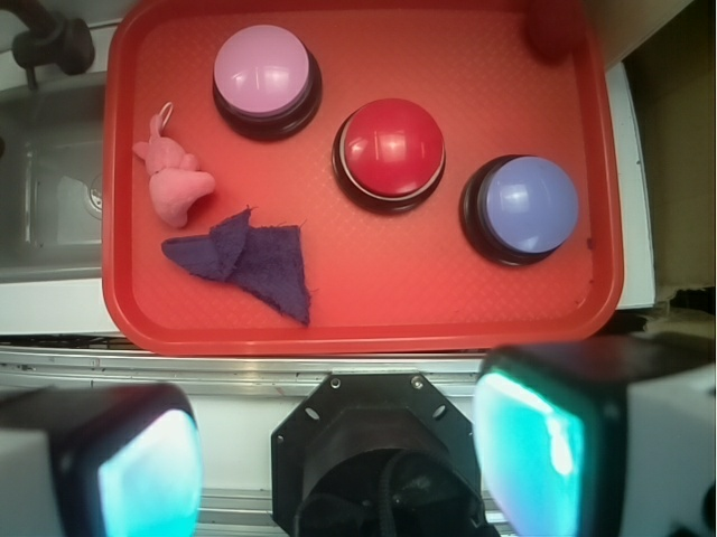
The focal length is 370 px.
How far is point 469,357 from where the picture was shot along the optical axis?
0.927 ft

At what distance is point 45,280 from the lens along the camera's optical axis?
0.286m

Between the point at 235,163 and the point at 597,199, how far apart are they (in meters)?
0.293

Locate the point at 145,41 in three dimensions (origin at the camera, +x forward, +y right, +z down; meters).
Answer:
(0.296, -0.166, -0.197)

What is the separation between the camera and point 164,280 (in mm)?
288

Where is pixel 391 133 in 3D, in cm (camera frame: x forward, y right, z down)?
(25.8, 3.6, -9.9)

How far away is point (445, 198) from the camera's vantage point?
0.292 metres

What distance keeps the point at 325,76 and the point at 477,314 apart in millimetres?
227

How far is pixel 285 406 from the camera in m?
0.281

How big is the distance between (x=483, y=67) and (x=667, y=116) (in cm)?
16.1

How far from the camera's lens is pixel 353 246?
0.290 m

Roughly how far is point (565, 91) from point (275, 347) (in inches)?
12.62

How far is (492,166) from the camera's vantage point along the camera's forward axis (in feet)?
0.905

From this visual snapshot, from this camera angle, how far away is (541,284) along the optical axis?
290 millimetres

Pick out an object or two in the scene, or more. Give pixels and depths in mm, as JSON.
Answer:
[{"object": "purple button", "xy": [523, 205], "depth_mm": 260}, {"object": "dark navy-purple fuzzy rag", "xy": [248, 261], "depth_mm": 271}]
